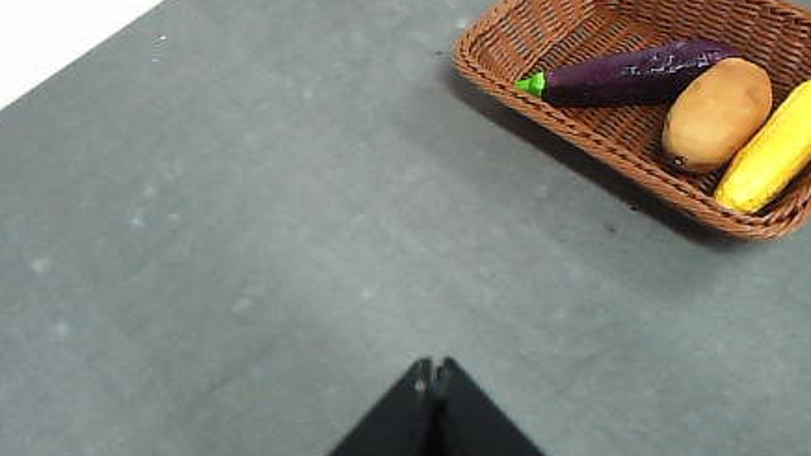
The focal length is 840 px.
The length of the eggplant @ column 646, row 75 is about thirteen centimetres.
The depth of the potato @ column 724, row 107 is fifty-seven centimetres.
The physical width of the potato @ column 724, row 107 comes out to five centimetres.
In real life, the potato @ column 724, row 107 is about nine centimetres long.
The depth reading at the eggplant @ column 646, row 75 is sixty-two centimetres.
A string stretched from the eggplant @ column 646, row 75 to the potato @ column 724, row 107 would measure seven centimetres.
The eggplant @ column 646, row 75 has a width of four centimetres.
